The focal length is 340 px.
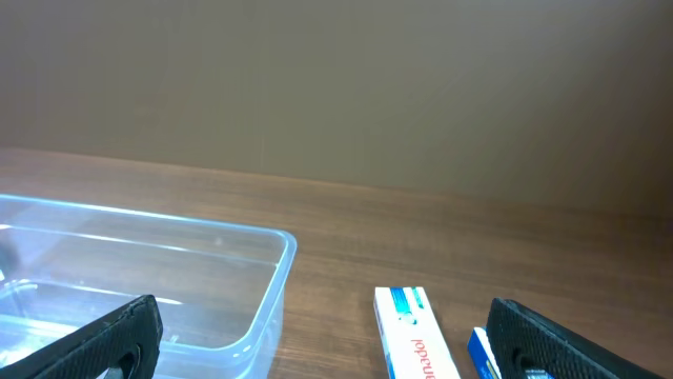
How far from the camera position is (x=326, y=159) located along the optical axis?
2.054 ft

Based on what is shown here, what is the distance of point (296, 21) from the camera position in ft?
1.739

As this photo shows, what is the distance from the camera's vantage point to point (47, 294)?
1.132 ft

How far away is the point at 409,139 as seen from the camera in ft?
1.938

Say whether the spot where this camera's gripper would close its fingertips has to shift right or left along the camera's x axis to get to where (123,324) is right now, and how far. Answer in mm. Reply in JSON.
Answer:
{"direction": "left", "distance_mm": 47}

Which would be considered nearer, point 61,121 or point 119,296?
point 119,296

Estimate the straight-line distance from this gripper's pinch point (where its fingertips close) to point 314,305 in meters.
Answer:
0.277

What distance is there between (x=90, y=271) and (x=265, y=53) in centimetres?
39.6

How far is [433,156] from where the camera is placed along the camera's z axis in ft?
1.961

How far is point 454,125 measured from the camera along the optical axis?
1.870 feet

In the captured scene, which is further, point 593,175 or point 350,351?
point 593,175

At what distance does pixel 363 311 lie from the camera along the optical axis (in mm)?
355

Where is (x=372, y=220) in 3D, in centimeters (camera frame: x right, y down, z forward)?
(6.1, 5.0, 52.6)

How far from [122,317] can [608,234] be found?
0.665 meters

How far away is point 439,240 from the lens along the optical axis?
0.488 metres

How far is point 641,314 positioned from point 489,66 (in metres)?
0.373

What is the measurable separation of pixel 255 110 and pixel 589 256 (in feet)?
1.850

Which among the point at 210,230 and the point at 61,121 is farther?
the point at 61,121

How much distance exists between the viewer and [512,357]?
0.085m

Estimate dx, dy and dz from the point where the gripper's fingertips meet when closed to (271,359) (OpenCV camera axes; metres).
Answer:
(-0.053, 0.114, 0.200)

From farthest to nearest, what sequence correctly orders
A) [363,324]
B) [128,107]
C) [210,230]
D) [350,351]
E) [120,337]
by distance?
[128,107] > [363,324] > [350,351] > [210,230] > [120,337]

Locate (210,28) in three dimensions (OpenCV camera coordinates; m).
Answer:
(-0.199, -0.258, 0.550)

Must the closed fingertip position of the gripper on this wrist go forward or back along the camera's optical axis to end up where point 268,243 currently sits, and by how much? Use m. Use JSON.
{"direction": "forward", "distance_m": 0.169}

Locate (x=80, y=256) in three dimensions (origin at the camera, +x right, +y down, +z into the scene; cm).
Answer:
(-24.7, 6.6, 32.9)

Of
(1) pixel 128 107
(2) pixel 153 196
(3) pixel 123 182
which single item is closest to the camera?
(2) pixel 153 196

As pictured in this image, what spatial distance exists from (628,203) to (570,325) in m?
0.376

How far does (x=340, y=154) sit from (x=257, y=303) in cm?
33.4
